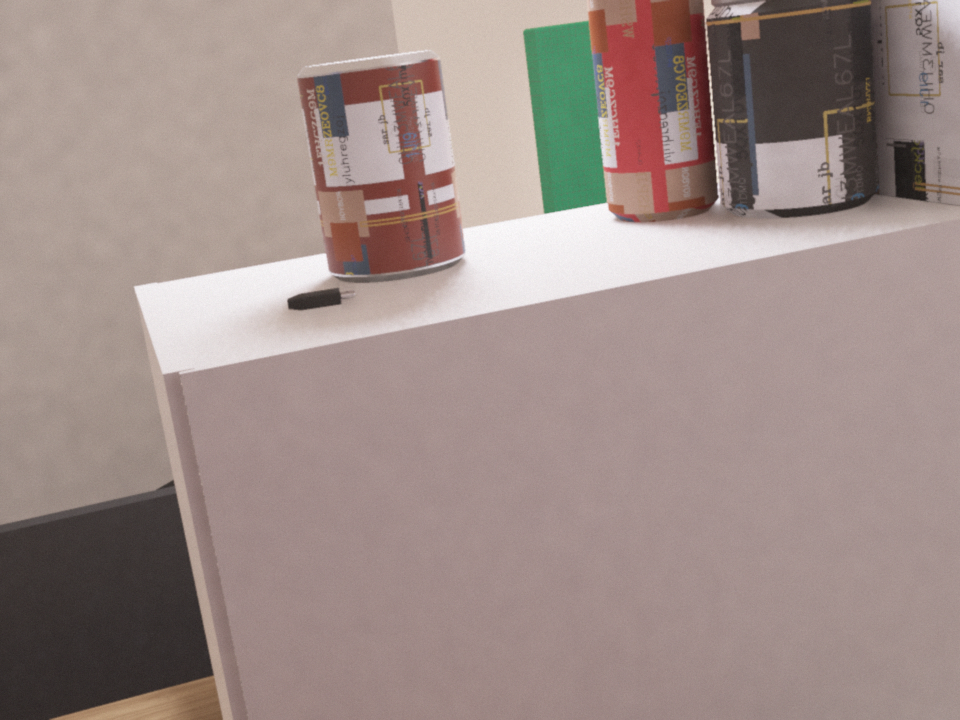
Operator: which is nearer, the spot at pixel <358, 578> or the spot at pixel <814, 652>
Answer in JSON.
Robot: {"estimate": "spot at pixel <358, 578>"}
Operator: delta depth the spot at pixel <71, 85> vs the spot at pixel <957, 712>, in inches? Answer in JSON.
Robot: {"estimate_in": 127.8}
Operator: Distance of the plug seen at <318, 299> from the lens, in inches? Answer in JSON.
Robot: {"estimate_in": 22.6}
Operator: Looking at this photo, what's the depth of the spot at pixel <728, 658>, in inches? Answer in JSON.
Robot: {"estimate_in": 23.5}
